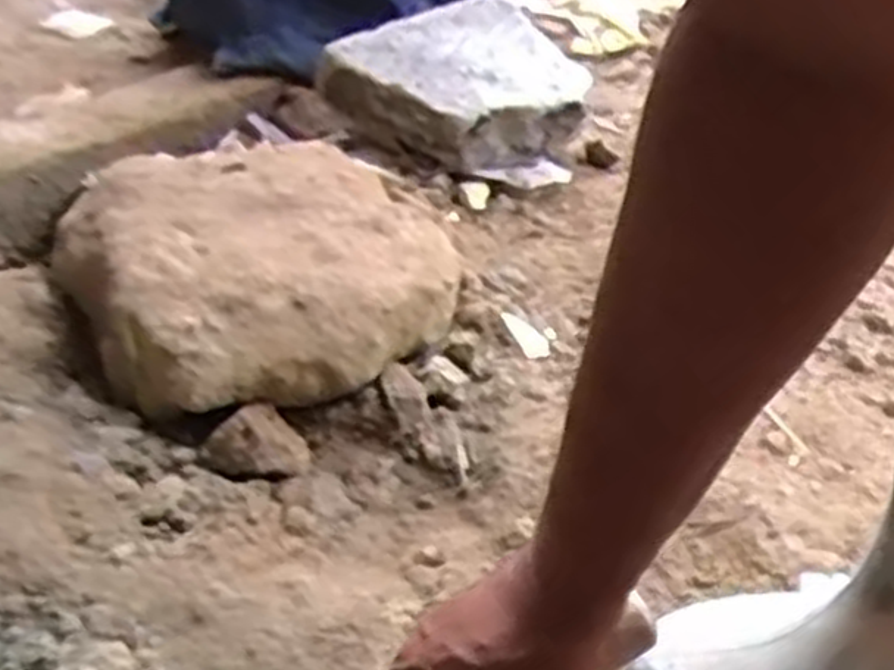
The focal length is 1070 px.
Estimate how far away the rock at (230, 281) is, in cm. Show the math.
Opposite edges: (63, 294), (460, 255)
Real size ≈ 35.3 cm
Size in the image = √((460 − 63)² + (294 − 255)²) = 399 px
Depth = focal length × real size ÷ size in the image = 1070 × 35.3 ÷ 399 = 94.7 cm
